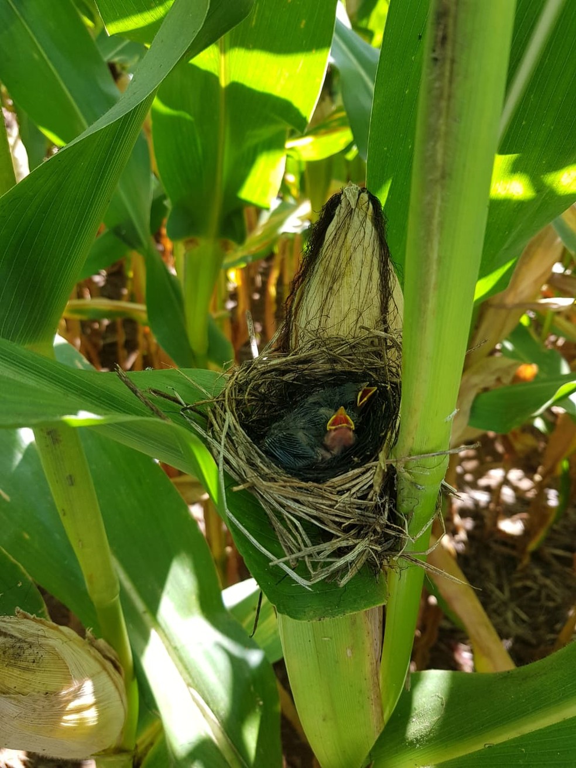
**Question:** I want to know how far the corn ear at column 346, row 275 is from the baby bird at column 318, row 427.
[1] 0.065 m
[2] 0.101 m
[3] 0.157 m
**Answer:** 2

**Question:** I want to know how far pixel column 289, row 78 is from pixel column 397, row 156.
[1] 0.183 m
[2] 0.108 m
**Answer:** 2

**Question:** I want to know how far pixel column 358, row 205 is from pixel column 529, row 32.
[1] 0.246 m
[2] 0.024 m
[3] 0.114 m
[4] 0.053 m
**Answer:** 3

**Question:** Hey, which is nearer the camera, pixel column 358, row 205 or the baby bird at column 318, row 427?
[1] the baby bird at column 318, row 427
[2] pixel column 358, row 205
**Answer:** 2

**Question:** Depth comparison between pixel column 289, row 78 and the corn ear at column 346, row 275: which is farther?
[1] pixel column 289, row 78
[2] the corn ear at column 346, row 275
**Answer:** 1

